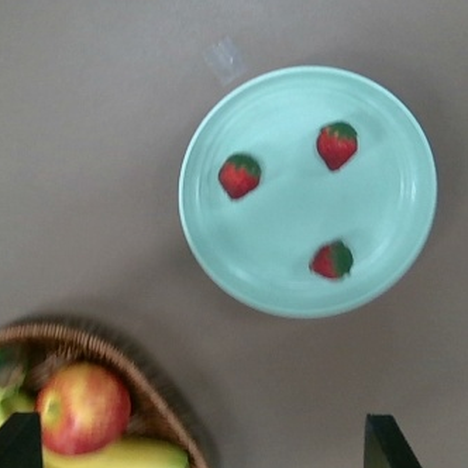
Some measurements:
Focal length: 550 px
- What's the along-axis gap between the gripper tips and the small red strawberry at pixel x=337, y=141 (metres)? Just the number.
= 0.249
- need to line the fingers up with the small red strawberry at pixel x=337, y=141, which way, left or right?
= right
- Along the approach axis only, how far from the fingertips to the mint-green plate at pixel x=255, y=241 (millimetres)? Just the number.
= 290
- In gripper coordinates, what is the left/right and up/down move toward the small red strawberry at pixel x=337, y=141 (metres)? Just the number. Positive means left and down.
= [-0.082, -0.098]
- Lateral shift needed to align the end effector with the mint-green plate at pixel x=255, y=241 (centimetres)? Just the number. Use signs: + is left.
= -2.3
